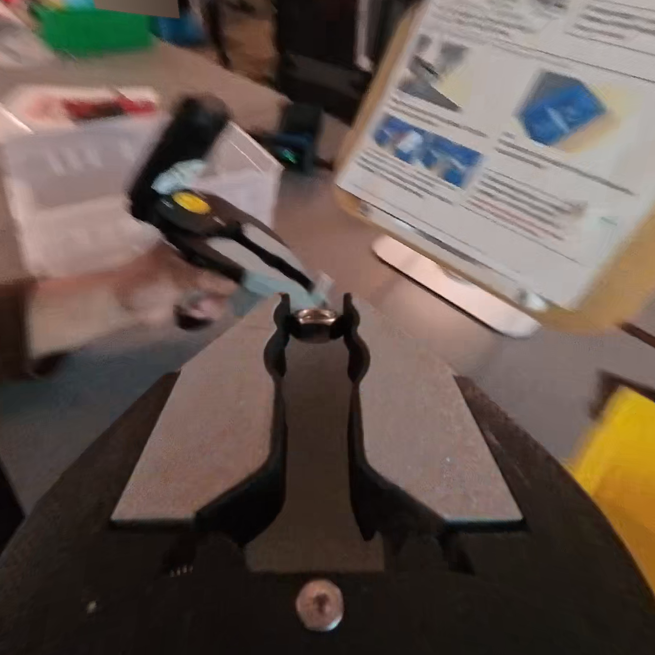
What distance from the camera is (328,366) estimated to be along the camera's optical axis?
40.4 cm

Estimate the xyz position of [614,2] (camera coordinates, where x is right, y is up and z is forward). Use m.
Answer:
(0.233, 0.265, 0.333)

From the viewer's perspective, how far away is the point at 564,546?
0.199ft

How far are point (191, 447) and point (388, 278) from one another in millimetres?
457

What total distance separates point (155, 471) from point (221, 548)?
21 mm

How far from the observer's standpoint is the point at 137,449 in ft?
0.24

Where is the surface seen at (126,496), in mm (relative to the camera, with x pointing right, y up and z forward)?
(-35, -29, 65)

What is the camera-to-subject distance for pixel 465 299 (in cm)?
49.0

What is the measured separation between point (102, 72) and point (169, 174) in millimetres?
940

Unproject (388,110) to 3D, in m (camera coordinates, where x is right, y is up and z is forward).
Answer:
(0.066, 0.238, 0.439)

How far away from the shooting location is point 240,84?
982 millimetres

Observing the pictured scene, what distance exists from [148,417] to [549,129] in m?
0.41

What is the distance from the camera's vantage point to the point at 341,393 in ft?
1.26

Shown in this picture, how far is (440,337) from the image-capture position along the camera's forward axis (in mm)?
448

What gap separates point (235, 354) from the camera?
3.96 inches

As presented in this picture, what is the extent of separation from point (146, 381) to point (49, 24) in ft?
3.71

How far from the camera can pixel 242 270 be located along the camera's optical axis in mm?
301

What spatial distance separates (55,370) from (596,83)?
0.55 meters
